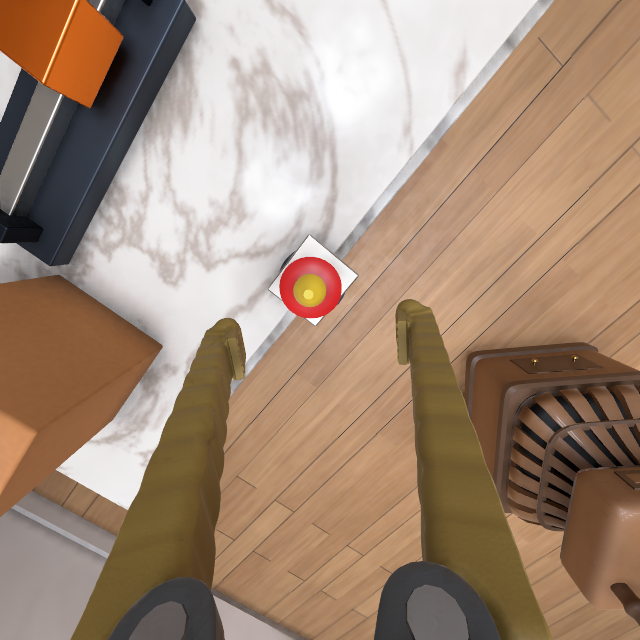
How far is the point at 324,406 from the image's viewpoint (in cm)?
139.1

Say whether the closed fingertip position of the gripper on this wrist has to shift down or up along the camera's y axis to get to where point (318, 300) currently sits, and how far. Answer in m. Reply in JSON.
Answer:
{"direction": "up", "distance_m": 0.027}

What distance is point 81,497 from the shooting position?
1.610 meters

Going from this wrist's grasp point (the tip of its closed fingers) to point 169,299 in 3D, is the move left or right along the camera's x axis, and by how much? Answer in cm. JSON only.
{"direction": "left", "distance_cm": 16.2}

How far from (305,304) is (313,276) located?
2.5cm

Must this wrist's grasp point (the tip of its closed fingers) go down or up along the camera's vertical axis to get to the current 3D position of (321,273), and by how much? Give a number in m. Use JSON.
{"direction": "up", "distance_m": 0.050}

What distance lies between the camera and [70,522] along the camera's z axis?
160.6cm

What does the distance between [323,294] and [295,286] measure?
25 millimetres

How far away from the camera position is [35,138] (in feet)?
0.762

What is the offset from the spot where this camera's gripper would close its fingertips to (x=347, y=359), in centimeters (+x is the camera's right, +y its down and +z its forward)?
(12.8, 17.2, 108.0)

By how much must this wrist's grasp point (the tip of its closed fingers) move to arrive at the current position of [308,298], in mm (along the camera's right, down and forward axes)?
(-8, -28, -4)

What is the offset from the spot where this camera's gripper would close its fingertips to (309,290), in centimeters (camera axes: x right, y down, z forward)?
(-0.8, -3.4, -0.5)

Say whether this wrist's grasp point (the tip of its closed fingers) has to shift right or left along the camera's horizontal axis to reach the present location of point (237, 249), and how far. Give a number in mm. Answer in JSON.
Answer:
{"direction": "left", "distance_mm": 83}

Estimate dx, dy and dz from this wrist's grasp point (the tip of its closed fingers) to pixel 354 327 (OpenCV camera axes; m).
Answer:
(0.154, 0.023, 1.034)

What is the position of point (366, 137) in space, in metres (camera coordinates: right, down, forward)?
(0.042, -0.166, 0.258)

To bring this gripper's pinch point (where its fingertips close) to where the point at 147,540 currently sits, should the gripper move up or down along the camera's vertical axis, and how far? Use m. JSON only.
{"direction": "down", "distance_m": 0.041}

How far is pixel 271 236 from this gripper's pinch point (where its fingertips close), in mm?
118

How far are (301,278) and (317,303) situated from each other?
25 millimetres

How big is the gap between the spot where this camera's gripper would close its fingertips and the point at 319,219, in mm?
119

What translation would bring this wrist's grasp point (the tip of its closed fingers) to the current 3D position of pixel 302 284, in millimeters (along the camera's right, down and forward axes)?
(-14, -40, 0)
